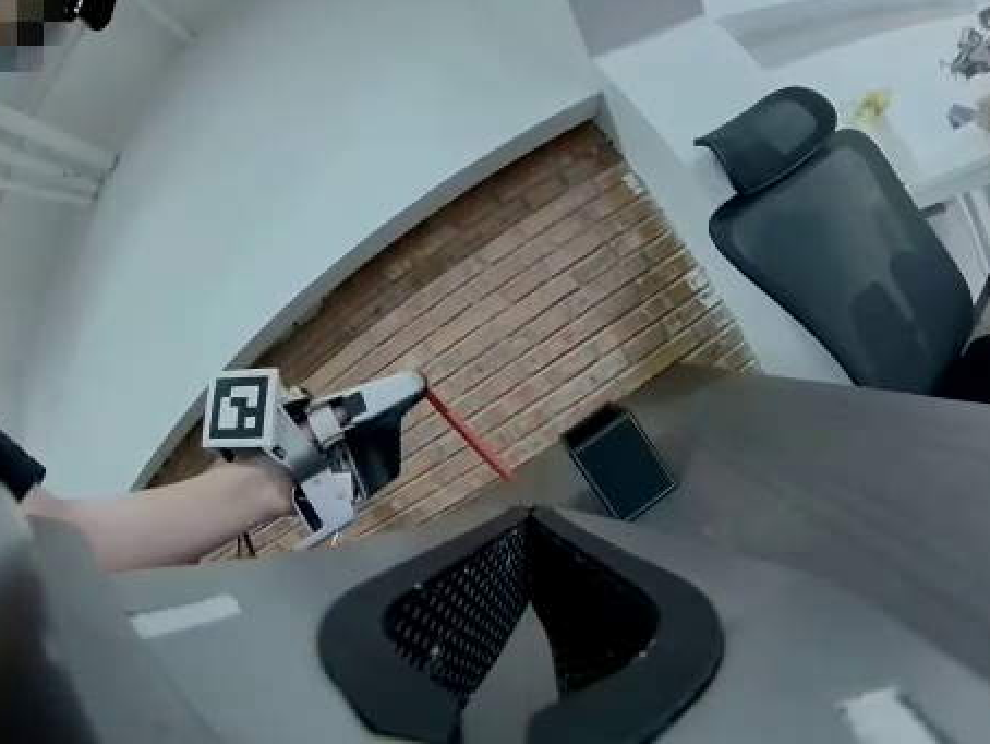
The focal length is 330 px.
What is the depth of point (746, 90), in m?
0.605
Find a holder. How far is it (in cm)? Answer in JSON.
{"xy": [620, 463], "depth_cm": 36.7}
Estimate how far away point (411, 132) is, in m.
0.694
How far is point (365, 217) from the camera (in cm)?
69.7
